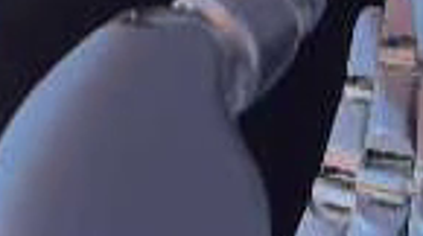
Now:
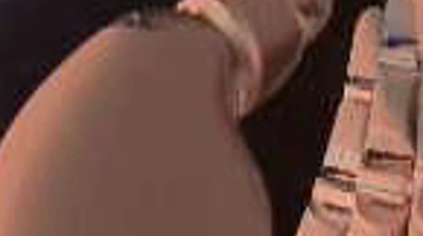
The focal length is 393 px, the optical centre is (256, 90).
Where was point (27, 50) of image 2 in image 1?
[42, 22]
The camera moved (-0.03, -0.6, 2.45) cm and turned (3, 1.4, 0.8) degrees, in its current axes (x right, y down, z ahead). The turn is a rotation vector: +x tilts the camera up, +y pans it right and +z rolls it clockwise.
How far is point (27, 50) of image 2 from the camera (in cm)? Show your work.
Same point in image 1: (42, 22)
Lens distortion: too large to triangulate
Depth by eye ≈ 102.5 cm
